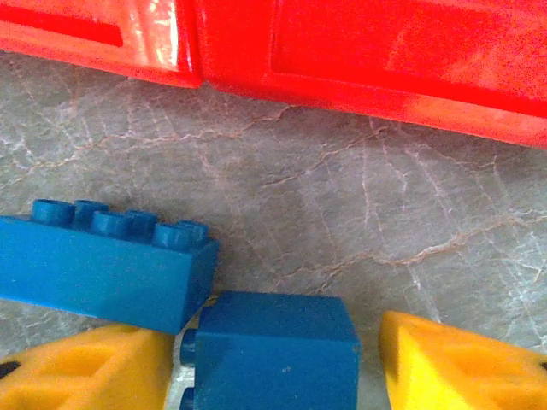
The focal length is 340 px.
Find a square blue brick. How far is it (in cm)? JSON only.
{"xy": [269, 350], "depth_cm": 7.6}
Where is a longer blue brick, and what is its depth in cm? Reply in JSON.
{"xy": [102, 265], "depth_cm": 7.7}
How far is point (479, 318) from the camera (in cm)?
10.5
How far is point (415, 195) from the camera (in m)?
0.10
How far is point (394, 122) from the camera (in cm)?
10.3
